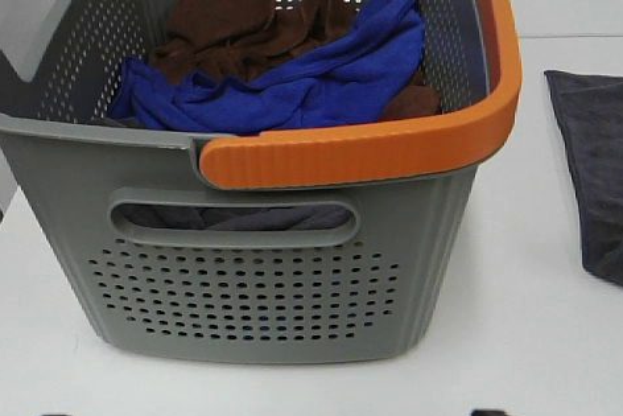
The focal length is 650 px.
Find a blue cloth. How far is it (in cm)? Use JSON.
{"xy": [343, 82], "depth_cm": 54.3}
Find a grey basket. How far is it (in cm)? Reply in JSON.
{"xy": [346, 293], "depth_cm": 35.8}
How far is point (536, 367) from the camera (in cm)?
41.5
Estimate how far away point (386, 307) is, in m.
0.370
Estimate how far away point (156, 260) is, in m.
0.344
